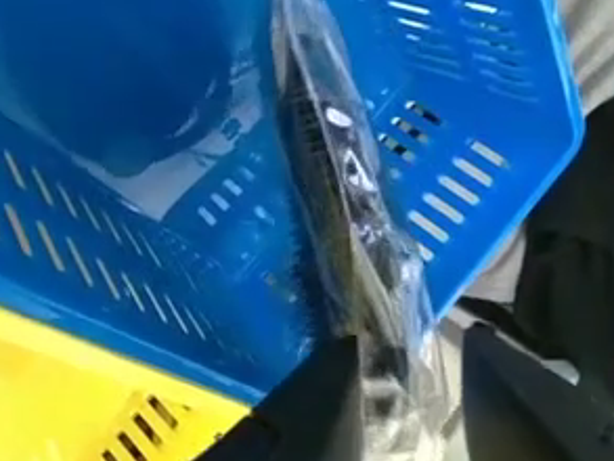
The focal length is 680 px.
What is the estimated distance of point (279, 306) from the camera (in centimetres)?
19.9

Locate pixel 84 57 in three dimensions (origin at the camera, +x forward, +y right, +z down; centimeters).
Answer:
(15.2, -4.8, -3.8)

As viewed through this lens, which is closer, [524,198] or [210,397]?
[210,397]

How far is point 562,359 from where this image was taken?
0.700 m

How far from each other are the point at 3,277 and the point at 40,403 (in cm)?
10.6

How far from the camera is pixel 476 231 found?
0.624ft

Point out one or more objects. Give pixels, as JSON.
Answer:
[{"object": "wrapped disc pack", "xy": [344, 227]}]

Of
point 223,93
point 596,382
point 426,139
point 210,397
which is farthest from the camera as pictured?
point 596,382

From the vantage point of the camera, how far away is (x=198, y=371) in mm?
139

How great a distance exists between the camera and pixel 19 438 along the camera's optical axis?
0.637 feet

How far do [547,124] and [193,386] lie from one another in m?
0.118

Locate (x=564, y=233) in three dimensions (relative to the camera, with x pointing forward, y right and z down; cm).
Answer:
(69.4, 26.9, 0.3)

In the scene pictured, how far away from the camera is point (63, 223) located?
0.439ft

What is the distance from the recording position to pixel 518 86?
0.179 meters

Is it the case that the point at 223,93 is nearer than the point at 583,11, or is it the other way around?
the point at 223,93

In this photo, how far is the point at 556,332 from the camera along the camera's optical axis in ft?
2.265

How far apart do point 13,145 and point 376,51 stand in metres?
0.106

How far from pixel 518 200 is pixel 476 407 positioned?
107mm
